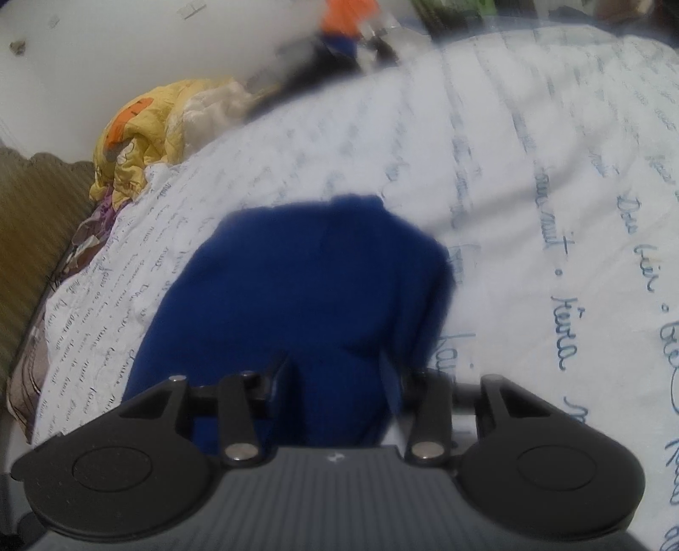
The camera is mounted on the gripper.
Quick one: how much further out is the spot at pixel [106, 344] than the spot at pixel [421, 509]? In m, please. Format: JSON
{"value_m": 0.307}

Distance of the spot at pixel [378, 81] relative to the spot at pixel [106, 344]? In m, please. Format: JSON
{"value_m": 0.621}

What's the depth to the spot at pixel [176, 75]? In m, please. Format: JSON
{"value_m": 1.642}

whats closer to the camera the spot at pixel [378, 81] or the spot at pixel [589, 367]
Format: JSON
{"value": "spot at pixel [589, 367]"}

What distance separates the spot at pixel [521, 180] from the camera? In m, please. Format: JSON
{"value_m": 0.199}

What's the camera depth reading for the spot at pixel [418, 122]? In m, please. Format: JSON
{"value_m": 0.328}

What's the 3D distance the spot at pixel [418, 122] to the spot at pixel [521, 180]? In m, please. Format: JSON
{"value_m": 0.177}

